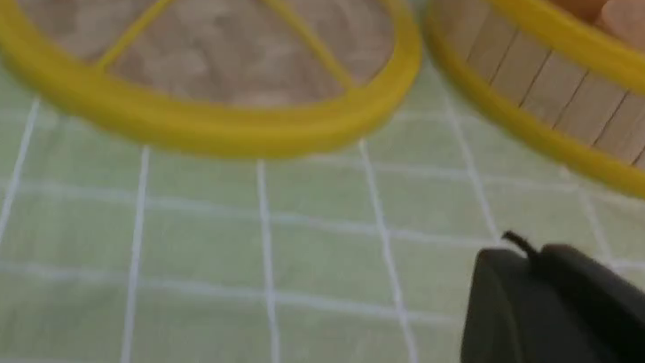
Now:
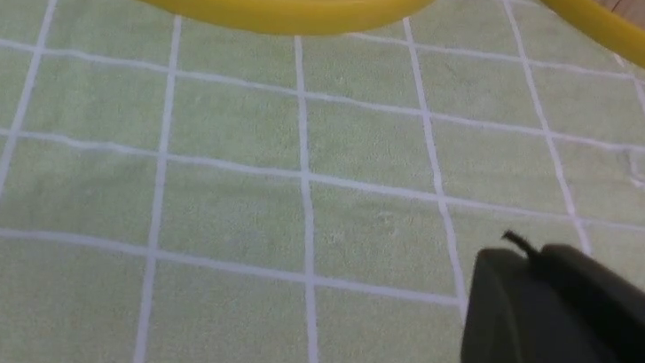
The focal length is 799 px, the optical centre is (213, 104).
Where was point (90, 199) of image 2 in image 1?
[62, 327]
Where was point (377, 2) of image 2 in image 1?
[331, 127]
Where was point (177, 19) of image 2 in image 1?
[145, 149]
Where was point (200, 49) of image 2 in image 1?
[167, 178]
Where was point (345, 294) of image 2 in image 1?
out of view
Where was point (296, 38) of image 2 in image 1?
[259, 162]
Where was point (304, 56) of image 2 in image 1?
[267, 180]
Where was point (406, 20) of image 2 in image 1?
[362, 142]
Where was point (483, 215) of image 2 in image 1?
[443, 328]
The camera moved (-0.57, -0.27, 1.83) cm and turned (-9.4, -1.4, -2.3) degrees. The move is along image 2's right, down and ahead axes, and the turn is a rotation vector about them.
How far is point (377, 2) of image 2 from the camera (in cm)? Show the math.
Same point in image 1: (331, 127)
Lens distortion: small
Corrected for the turn = (331, 127) rotated by (9.4, 1.4, 2.3) degrees = (354, 0)
Shift in x = 354 - 377 = -23 px
Pixels from centre = 354 - 213 = 141 px
Depth = (focal length * move right - pixels from centre * move ahead) / shift = (799 * (-0.57) - 141 * 1.83) / (-23) = (-455.43 - 258.03) / (-23) = -713.46 / (-23) = 31.0 cm
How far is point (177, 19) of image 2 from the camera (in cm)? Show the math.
Same point in image 1: (145, 149)
Lens distortion: small
Corrected for the turn = (145, 149) rotated by (9.4, 1.4, 2.3) degrees = (165, 15)
Shift in x = 165 - 177 = -12 px
Pixels from centre = 165 - 213 = -48 px
Depth = (focal length * move right - pixels from centre * move ahead) / shift = (799 * (-0.57) - (-48) * 1.83) / (-12) = (-455.43 - (-87.84)) / (-12) = -367.59 / (-12) = 30.6 cm
